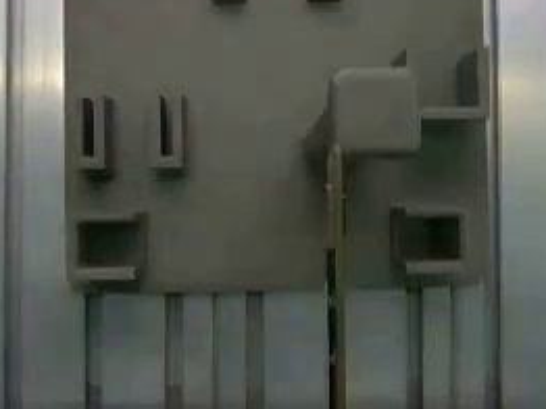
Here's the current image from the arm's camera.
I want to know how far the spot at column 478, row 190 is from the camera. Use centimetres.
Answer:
40.8 cm, roughly.
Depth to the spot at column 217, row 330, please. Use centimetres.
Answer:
The camera is 41.2 cm from the spot at column 217, row 330.
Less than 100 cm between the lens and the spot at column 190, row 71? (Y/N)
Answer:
Y
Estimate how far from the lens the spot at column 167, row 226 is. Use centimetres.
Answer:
Around 40.5 cm.
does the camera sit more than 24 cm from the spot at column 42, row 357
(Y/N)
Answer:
Y
